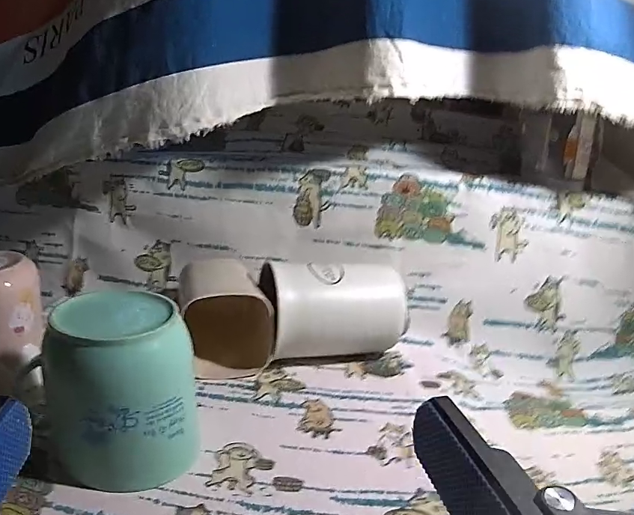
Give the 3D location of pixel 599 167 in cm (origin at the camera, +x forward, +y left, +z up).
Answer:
(45.8, -33.5, 10.3)

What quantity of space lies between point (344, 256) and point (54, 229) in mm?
307

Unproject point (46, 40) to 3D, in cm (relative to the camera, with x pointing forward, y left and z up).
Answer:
(37.1, 26.5, 22.7)

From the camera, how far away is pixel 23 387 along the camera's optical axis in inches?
10.63

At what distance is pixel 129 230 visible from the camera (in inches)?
17.17

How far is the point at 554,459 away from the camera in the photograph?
0.26 metres

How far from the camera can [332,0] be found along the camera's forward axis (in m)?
0.34

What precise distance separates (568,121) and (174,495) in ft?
1.45

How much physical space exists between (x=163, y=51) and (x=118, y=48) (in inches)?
1.47

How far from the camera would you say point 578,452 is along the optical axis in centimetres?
26.4

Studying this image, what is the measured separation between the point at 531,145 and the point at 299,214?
9.71 inches

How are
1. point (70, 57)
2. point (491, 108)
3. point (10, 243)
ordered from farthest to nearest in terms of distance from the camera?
point (491, 108) > point (10, 243) > point (70, 57)

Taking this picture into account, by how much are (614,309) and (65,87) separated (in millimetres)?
574

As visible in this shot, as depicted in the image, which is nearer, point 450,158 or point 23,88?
point 23,88

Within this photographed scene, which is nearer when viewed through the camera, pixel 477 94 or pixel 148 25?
pixel 148 25

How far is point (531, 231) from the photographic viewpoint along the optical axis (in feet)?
1.37

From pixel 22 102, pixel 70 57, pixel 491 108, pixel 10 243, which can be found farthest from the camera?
pixel 491 108

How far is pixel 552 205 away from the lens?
415 millimetres

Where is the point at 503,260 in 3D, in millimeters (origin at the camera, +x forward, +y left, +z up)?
(421, -182, -2)

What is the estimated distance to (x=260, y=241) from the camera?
1.417 feet

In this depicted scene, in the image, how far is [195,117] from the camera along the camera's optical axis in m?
0.33

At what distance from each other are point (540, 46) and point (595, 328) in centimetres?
27.8

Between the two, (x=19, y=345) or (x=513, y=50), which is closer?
(x=19, y=345)
